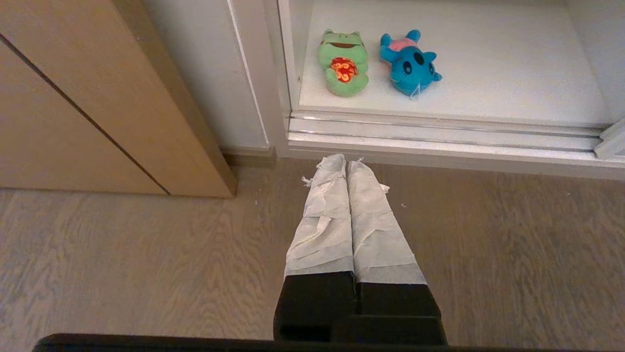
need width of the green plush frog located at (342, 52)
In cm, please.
11.5 cm
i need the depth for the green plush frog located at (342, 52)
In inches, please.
30.2 in
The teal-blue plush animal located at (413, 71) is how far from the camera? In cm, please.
73.0 cm
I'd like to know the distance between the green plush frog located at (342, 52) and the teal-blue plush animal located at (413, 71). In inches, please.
6.9 in
